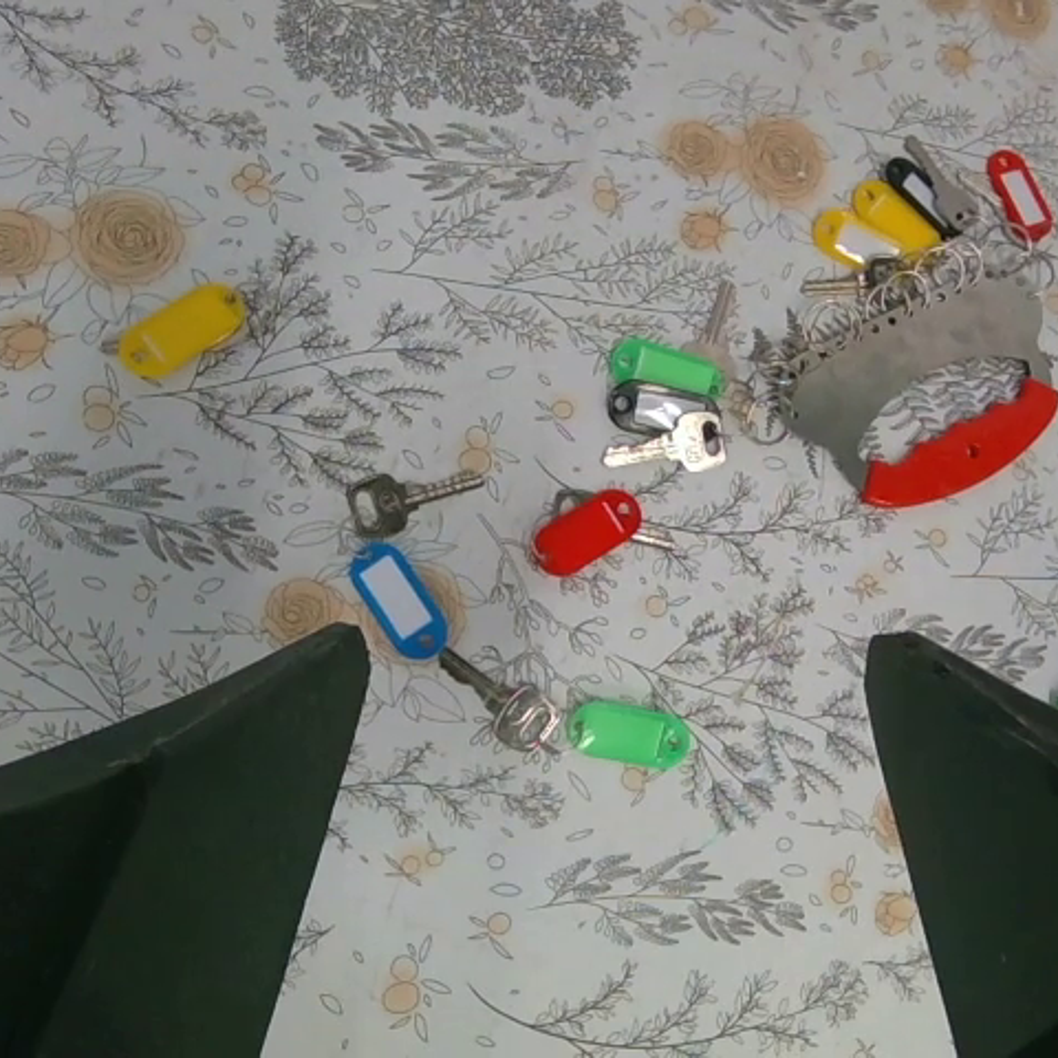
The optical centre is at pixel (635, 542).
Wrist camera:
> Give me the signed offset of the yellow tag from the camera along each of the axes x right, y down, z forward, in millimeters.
(-170, -80, 321)
